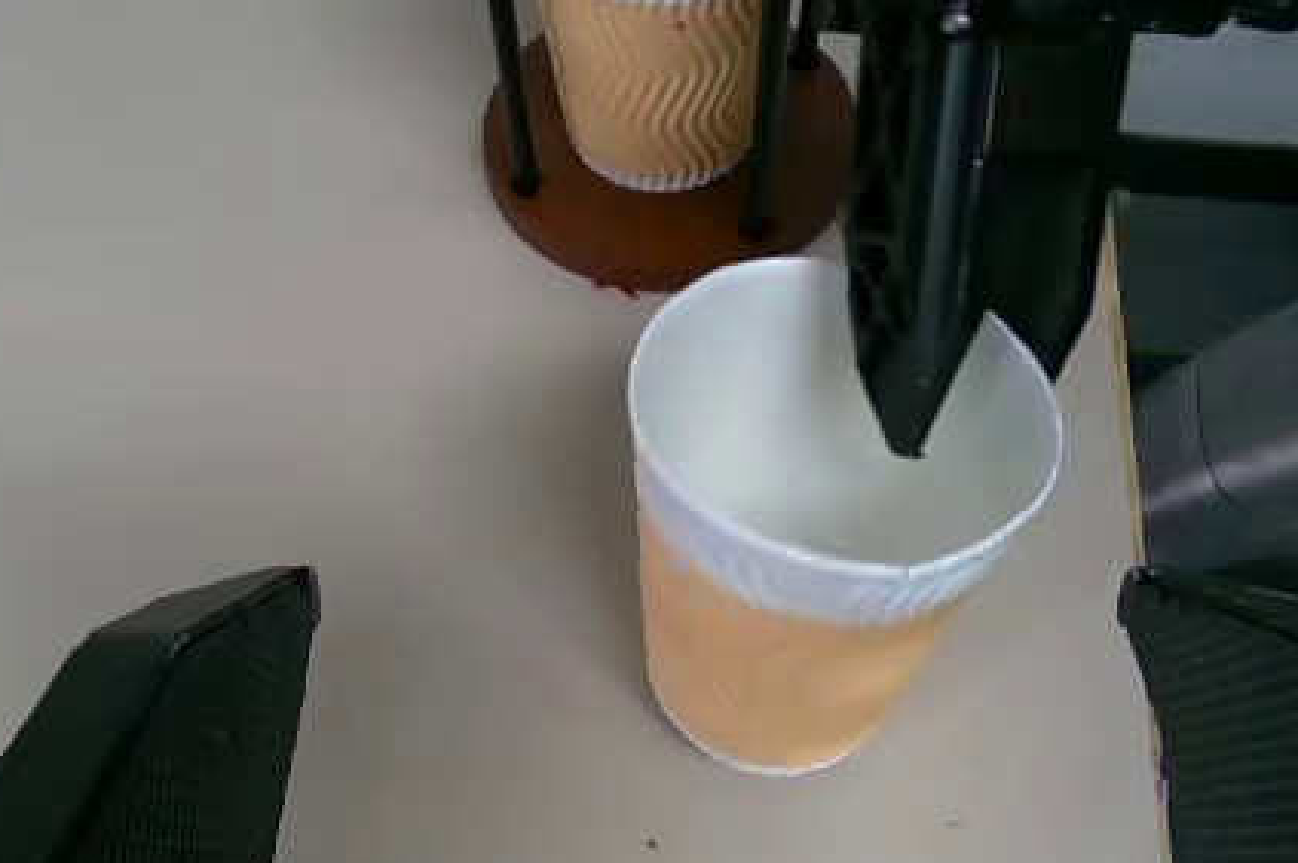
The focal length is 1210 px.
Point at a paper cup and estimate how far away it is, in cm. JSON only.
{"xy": [812, 558], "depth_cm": 17.3}
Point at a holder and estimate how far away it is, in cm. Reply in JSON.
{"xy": [607, 234], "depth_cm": 31.7}
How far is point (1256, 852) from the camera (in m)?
0.083
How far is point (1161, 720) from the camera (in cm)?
9.9
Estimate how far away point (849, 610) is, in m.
0.183
